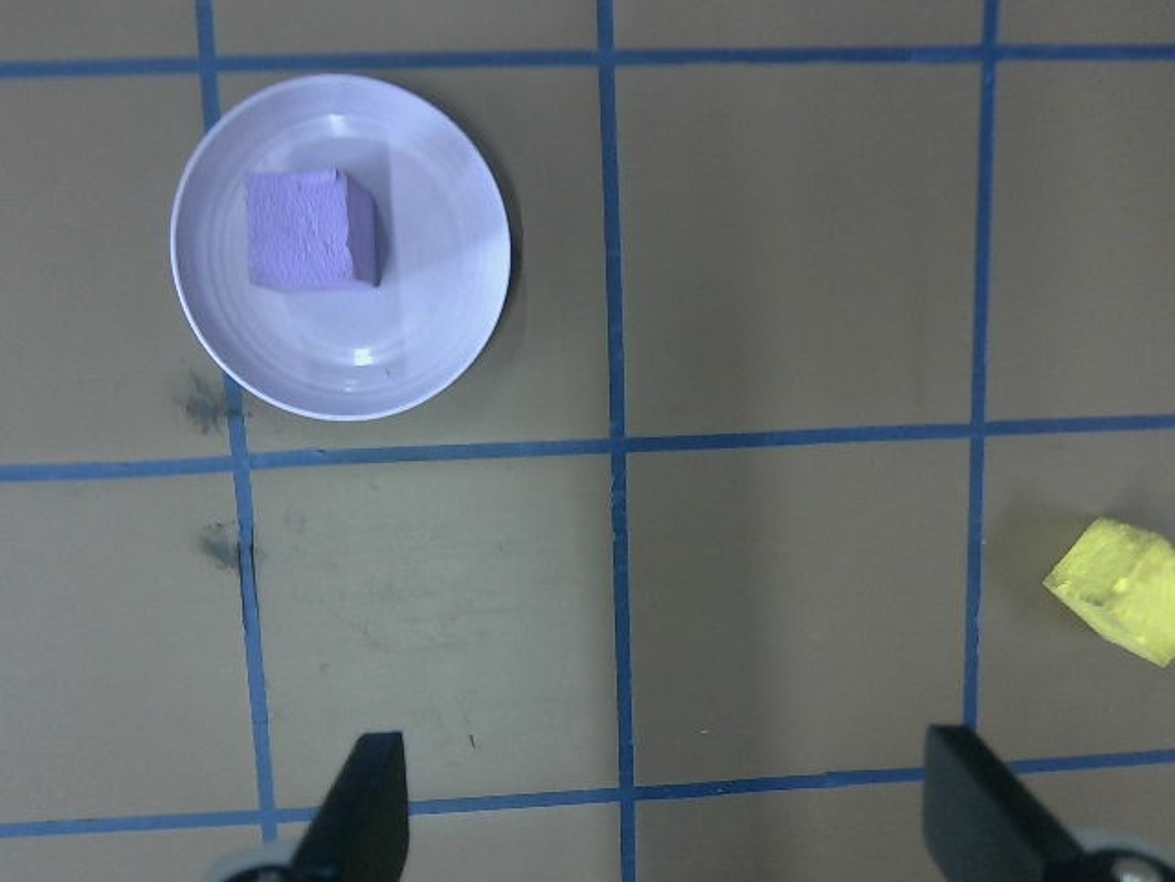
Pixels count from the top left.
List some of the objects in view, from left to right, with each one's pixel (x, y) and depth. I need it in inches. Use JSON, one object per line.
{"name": "purple foam cube", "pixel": [307, 230], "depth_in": 18.2}
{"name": "white plate", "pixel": [386, 350], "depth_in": 21.0}
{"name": "yellow sponge block", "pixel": [1119, 577], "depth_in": 20.7}

